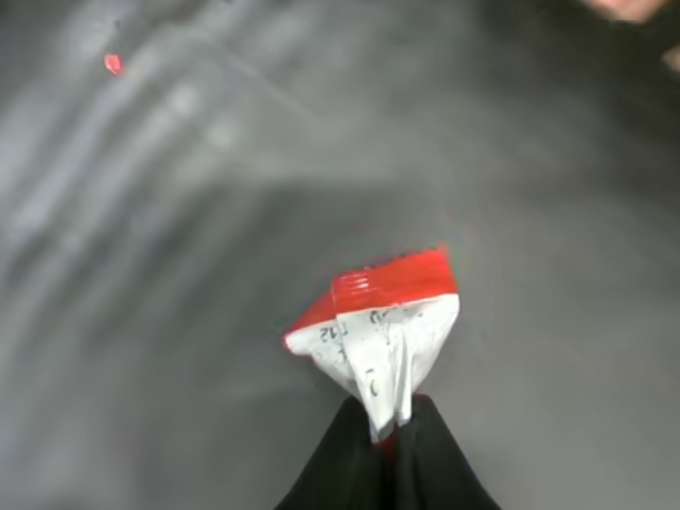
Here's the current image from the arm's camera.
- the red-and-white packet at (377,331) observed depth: 0.090 meters
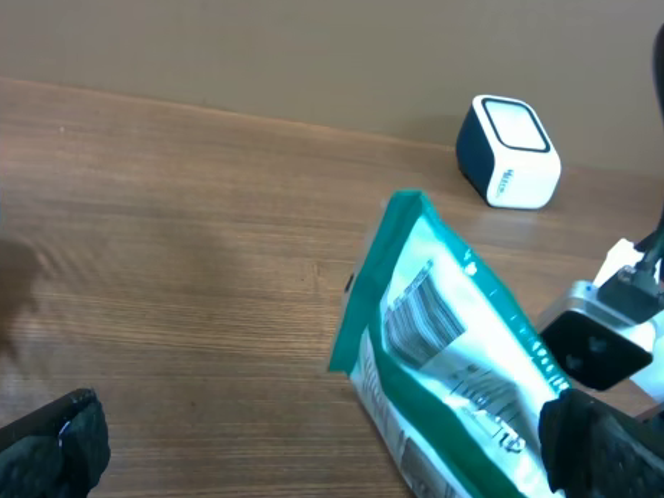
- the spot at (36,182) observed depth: 0.396 meters
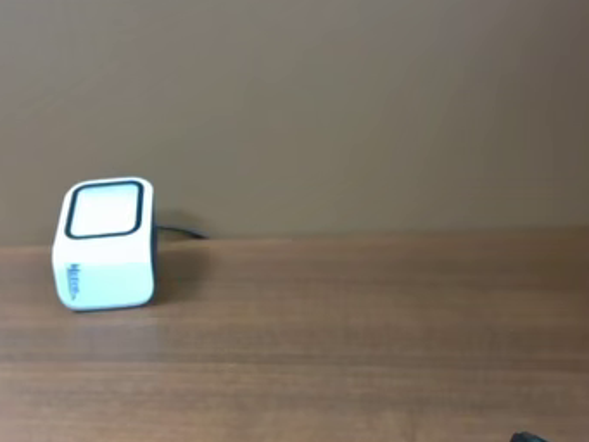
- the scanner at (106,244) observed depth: 0.488 meters
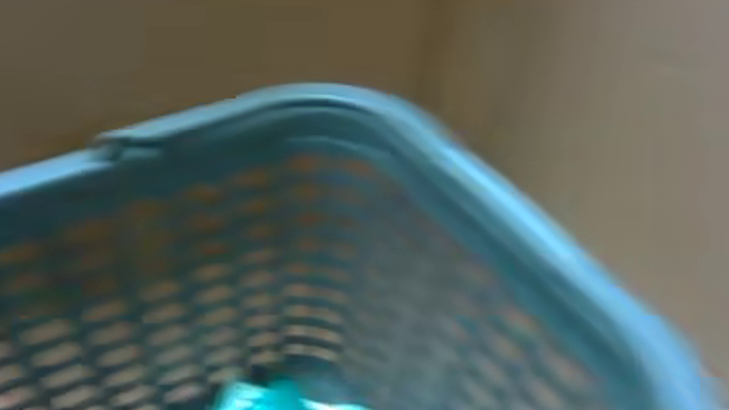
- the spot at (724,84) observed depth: 0.506 meters
